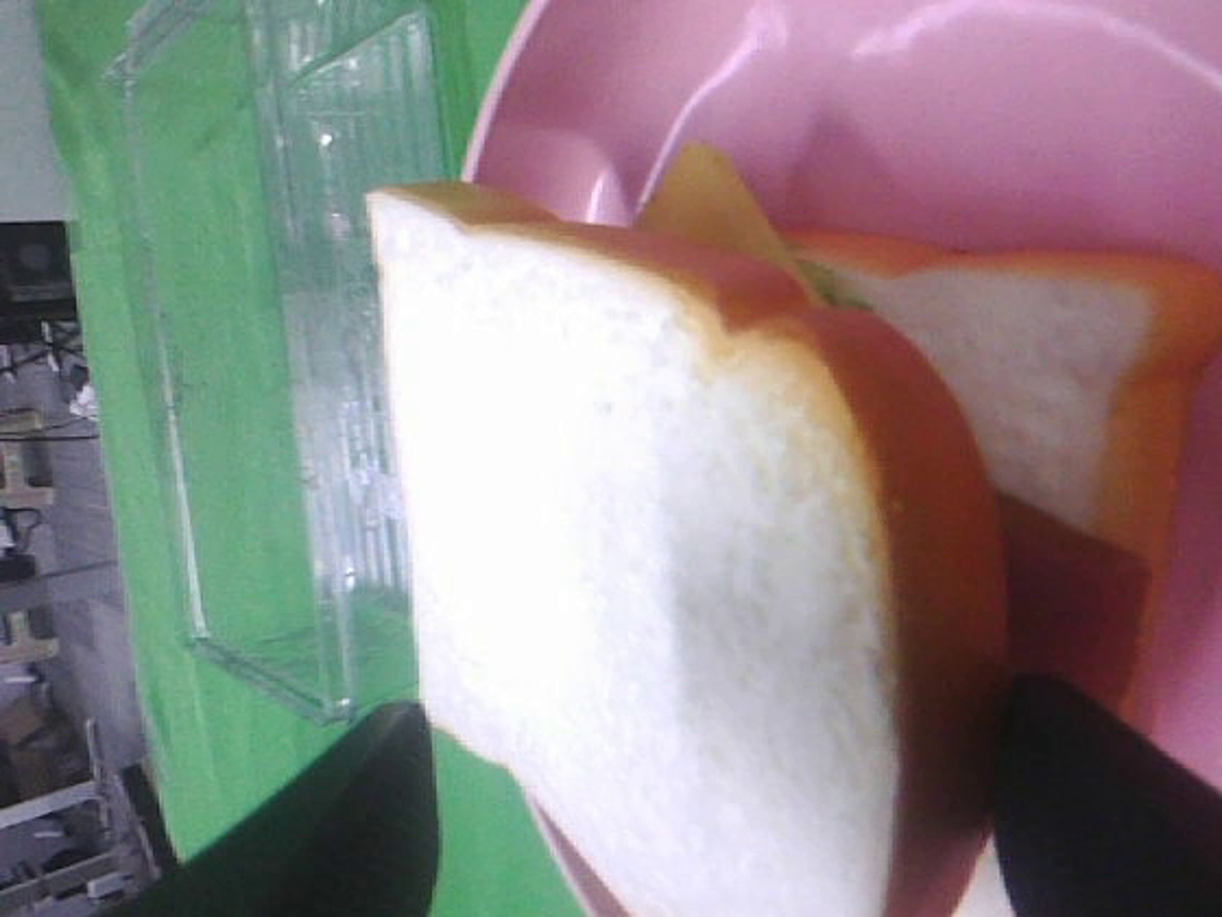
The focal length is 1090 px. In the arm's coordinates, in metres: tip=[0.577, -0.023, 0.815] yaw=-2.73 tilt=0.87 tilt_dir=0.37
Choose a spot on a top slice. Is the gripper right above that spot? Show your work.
Top slice: at (657, 614)
Spot straight below the gripper: (761, 738)
Gap right in the image ≈ -0.022 m
Gap up in the image ≈ 0.007 m
Image right, in the arm's axes = (cos(yaw), sin(yaw)) = (cos(-2.73), sin(-2.73)) = (-0.916, -0.400)
Image up, in the arm's axes = (-sin(yaw), cos(yaw)) = (0.400, -0.916)
Move = gap right * image right + gap up * image up = -0.022 * (-0.916, -0.400) + 0.007 * (0.400, -0.916) = (0.023, 0.002) m
New position = tip + move = (0.577, -0.023) + (0.023, 0.002) = (0.600, -0.021) m
Length of the move = sqrt(0.023^2 + 0.002^2) = 0.023 m
Lined up (within 0.02 m)? 0.023 >= 0.02, so no
